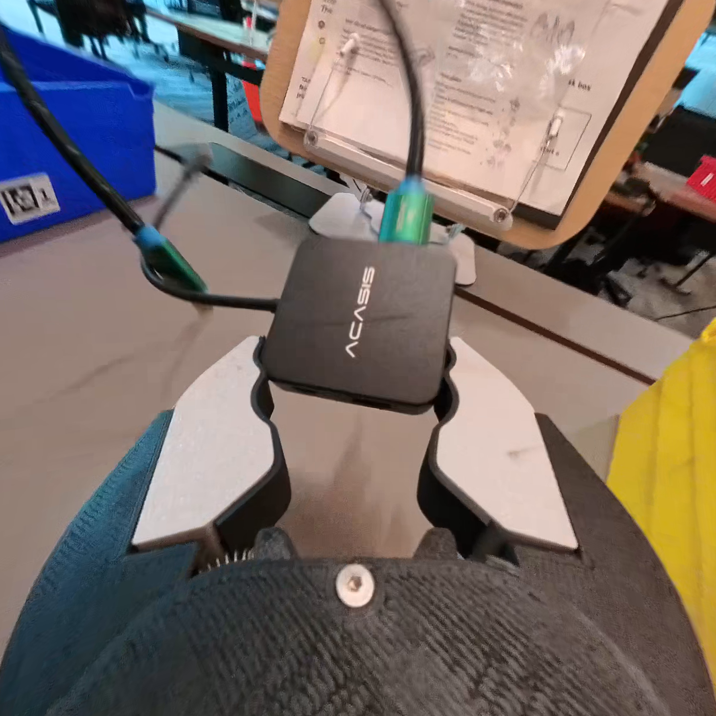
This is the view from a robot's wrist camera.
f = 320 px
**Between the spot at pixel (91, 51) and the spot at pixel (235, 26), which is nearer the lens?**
the spot at pixel (235, 26)

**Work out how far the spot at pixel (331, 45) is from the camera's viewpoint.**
roughly 11.8 inches

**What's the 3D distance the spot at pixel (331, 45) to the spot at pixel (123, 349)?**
roughly 12.7 inches

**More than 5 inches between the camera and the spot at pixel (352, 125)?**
yep

